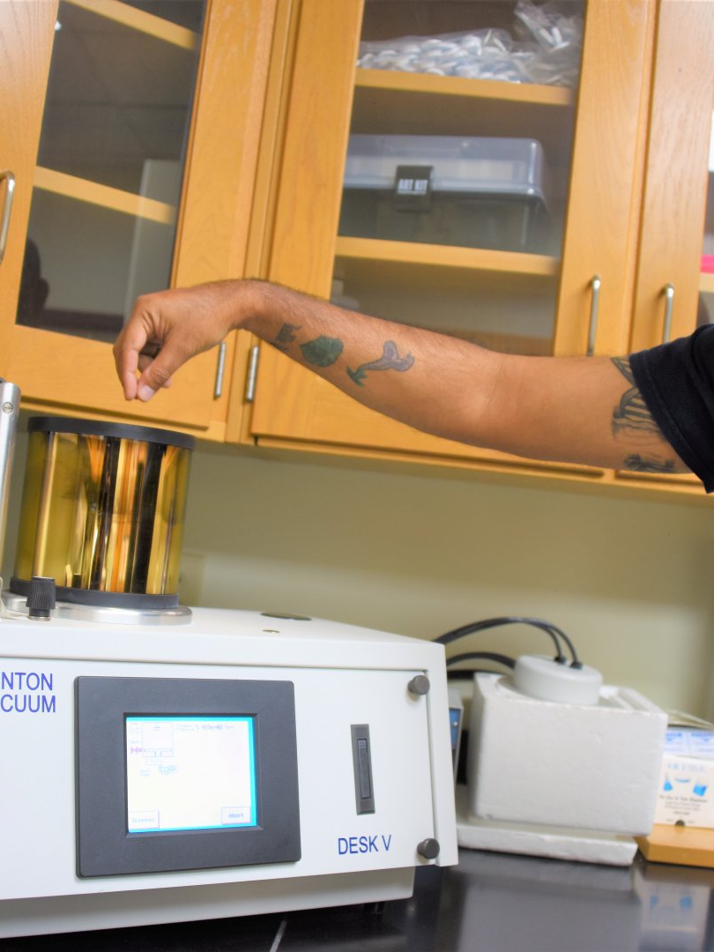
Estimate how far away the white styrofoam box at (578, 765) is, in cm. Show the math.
Edges: (467, 740), (662, 763)
Actual size ≈ 25.0 cm
Size in pixels = √((662 - 467)² + (763 - 740)²) = 196 px
Focal length ≈ 1000 px
Distance = focal length · actual size / size in pixels = 1000 · 25.0 / 196 = 127.6 cm
